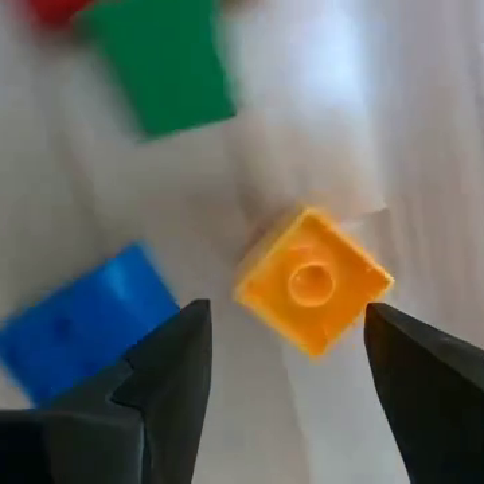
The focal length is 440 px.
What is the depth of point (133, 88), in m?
0.115
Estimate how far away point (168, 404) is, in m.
0.070
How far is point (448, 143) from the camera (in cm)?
13.3
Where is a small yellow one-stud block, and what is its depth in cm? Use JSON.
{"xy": [312, 280], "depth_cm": 12.0}
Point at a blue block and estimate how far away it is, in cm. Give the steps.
Location: (77, 335)
Opposite edges: (9, 370), (162, 280)
Size in the image = sqrt((162 - 9)**2 + (370 - 280)**2) = 178 px
Real size ~ 5.1 cm
Distance from the camera = focal length * real size / size in the image = 440 * 5.1 / 178 = 12.6 cm
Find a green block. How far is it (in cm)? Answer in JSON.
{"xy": [167, 67], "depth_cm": 11.2}
